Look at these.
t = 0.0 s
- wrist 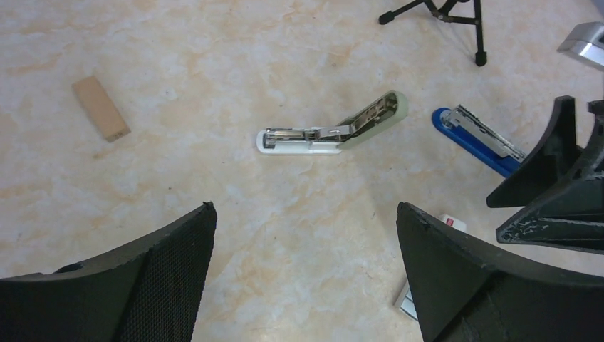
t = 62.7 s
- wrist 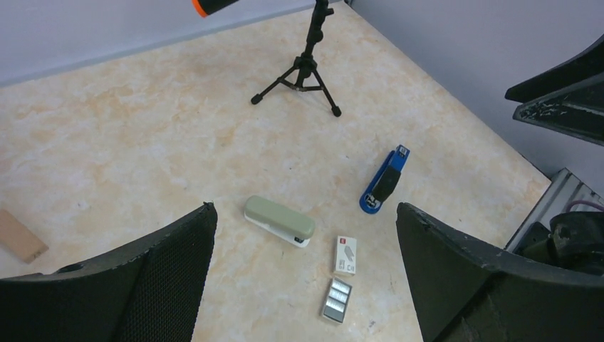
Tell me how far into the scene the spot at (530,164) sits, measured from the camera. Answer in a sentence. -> Its depth is about 69.3 cm.
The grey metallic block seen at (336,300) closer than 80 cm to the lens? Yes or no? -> Yes
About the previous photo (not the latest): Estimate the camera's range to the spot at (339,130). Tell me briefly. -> Somewhere near 34.6 cm.
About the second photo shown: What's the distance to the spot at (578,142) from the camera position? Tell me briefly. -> Close to 66.8 cm.
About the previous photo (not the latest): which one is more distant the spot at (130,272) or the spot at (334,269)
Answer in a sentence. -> The spot at (334,269) is the more distant one.
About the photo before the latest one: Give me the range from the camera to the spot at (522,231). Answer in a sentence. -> I'd say 25.4 cm.
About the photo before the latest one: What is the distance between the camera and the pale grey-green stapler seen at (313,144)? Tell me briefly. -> Looks like 35.9 cm.
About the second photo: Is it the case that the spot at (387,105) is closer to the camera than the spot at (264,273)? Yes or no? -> No
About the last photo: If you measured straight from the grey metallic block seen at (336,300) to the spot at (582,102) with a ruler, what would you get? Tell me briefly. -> Just about 35.0 cm.
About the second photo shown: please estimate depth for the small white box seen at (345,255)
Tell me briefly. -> Around 45.5 cm.
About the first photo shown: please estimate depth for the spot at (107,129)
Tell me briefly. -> Around 32.8 cm.
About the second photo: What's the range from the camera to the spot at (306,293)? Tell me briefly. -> Roughly 42.9 cm.
